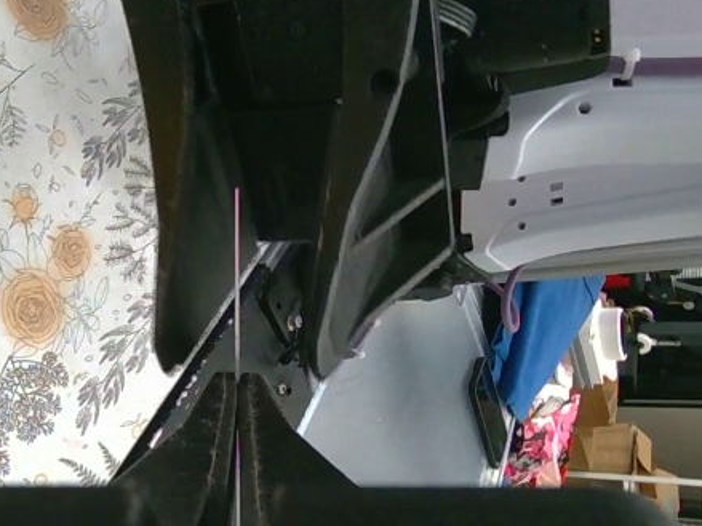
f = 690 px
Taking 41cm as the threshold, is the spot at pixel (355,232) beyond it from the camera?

No.

